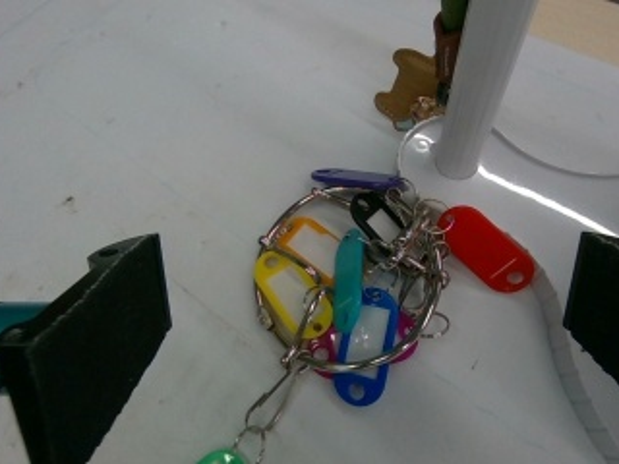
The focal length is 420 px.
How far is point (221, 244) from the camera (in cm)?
21.2
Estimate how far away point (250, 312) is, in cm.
19.5
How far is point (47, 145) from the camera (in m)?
0.26
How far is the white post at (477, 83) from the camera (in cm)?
15.6
